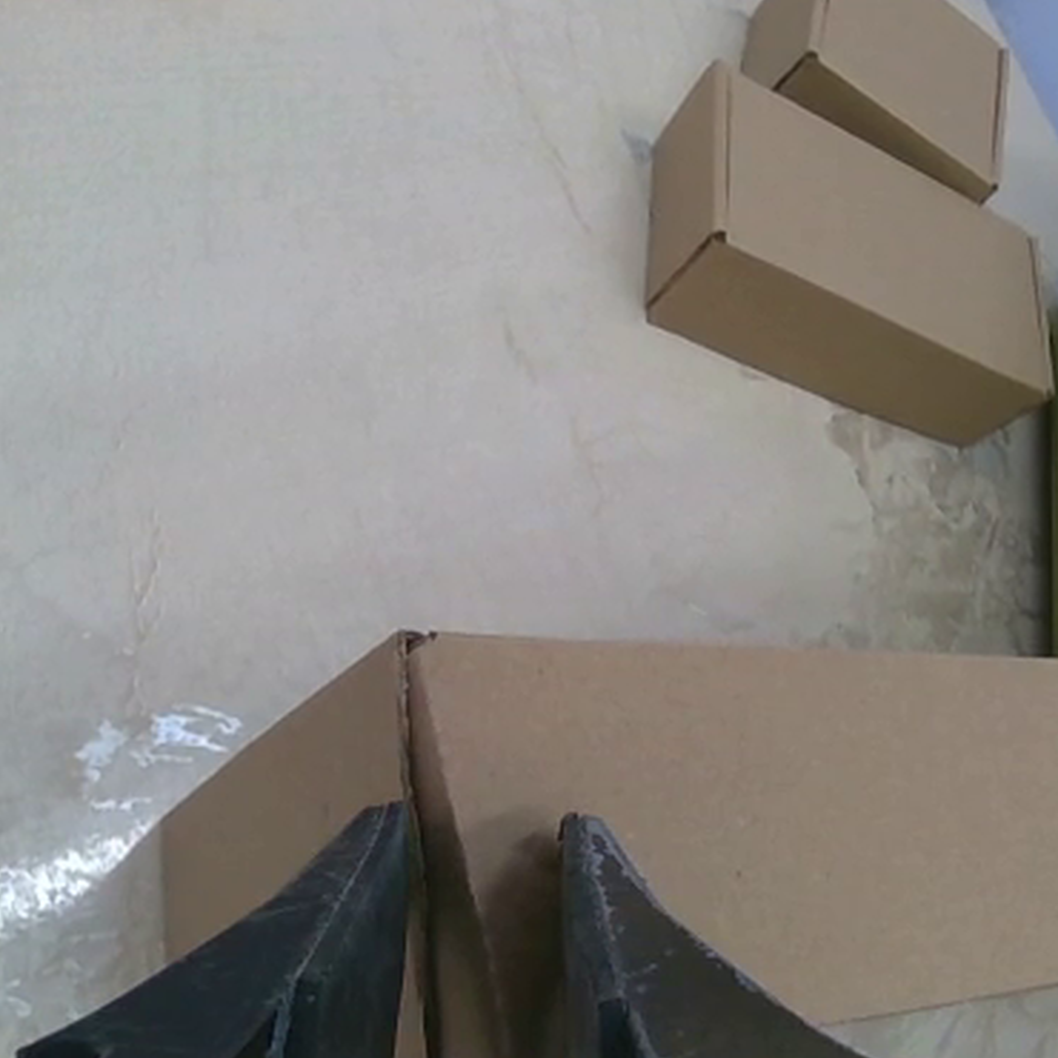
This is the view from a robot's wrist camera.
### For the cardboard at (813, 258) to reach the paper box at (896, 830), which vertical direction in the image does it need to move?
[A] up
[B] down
B

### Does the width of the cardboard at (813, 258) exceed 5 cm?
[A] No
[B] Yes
B

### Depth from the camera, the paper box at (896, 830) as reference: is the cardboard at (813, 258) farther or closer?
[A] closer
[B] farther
B

